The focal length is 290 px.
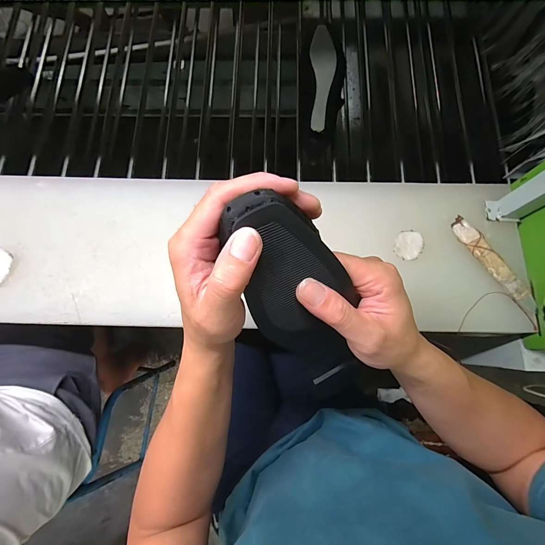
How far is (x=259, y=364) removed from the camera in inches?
21.53

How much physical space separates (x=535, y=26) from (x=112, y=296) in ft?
2.530

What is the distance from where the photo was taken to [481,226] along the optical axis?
0.462 meters

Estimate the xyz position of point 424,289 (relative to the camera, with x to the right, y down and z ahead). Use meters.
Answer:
(0.232, 0.026, 0.450)

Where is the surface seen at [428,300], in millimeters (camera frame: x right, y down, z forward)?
(237, 43, 447)

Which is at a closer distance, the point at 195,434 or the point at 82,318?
the point at 195,434

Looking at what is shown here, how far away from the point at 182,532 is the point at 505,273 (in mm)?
513

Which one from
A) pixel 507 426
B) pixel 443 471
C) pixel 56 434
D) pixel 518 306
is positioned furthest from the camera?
pixel 56 434

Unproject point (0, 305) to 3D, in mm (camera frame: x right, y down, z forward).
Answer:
(-407, 50, 441)

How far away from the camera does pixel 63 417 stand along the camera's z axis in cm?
53.0

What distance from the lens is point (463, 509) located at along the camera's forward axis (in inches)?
8.87

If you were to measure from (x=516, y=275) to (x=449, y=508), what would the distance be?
0.342 meters

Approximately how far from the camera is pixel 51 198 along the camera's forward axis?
0.492 metres

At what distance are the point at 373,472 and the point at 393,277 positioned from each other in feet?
0.684

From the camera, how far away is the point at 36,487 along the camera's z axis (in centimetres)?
45.7

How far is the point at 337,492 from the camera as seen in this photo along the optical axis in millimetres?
295

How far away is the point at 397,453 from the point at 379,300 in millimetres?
214

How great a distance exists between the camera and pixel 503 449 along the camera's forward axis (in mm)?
306

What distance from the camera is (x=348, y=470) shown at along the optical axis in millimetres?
314

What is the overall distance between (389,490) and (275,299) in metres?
0.211

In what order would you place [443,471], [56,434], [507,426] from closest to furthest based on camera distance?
[443,471]
[507,426]
[56,434]

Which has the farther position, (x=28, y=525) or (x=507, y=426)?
(x=28, y=525)
